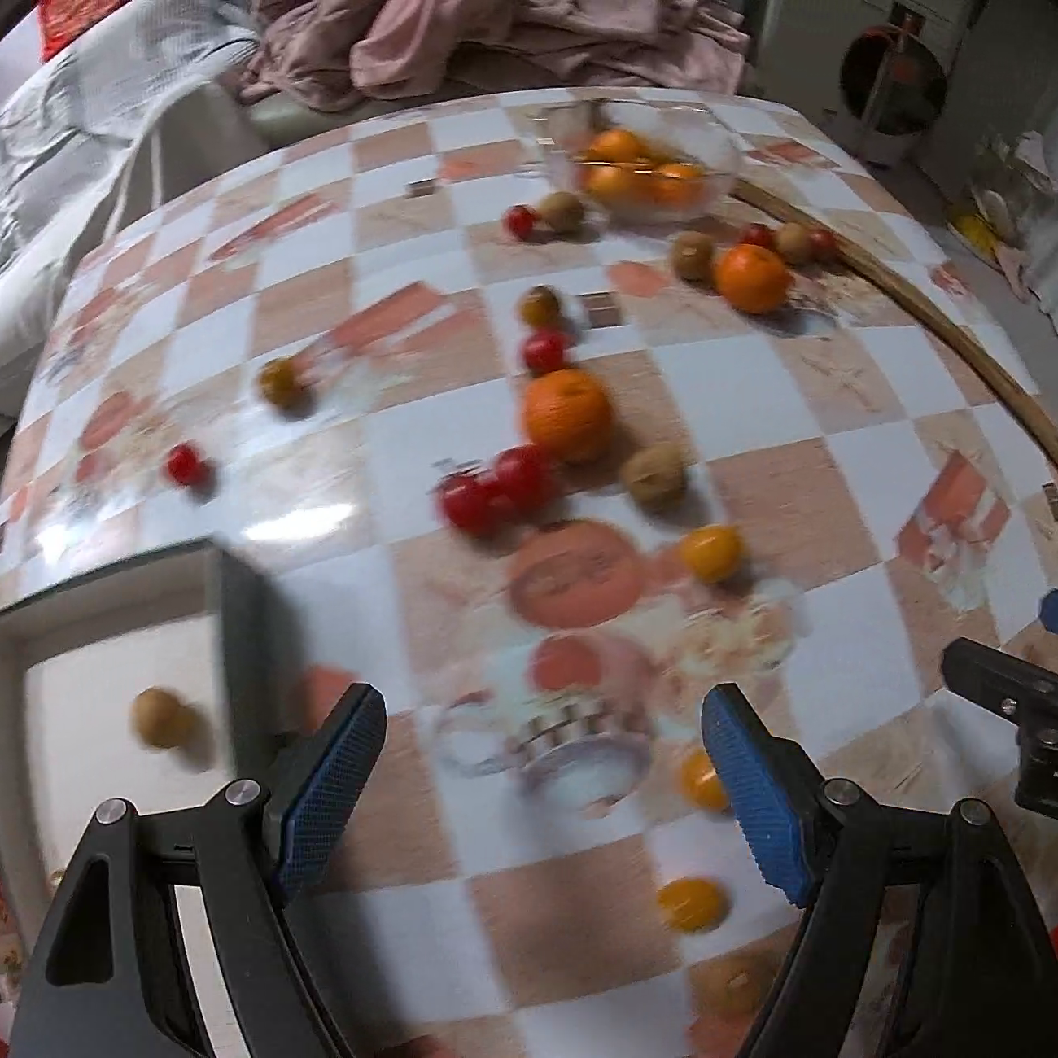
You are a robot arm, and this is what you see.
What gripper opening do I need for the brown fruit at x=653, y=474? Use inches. About 1.0 in
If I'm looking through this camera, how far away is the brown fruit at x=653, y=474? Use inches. About 6.8 in
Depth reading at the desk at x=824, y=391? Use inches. About 8.3 in
